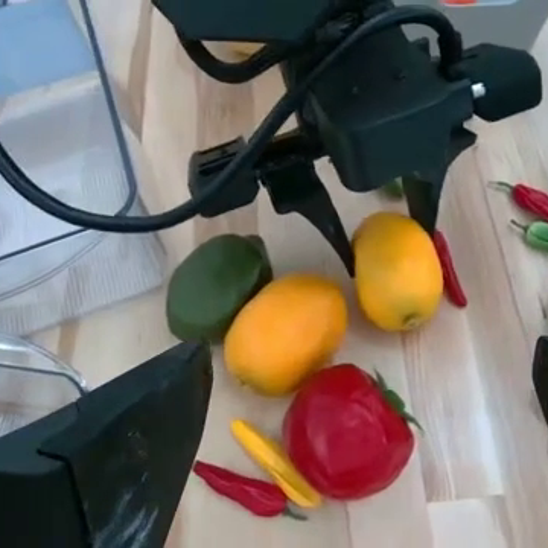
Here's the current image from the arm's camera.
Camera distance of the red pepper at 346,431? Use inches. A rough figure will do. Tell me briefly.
The z-distance from the camera to the red pepper at 346,431 is 9 in.
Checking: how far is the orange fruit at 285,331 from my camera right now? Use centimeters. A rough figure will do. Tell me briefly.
The orange fruit at 285,331 sits 27 cm from the camera.
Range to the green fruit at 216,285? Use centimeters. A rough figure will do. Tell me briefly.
The depth of the green fruit at 216,285 is 29 cm.
